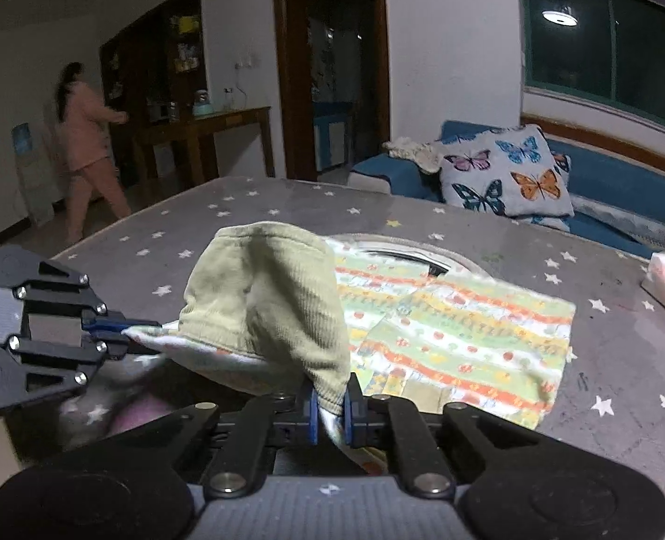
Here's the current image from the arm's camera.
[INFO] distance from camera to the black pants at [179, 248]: not in frame
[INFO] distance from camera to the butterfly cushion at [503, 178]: 1.25 meters
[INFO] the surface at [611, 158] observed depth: 1.27 meters
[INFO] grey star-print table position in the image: [611, 394]
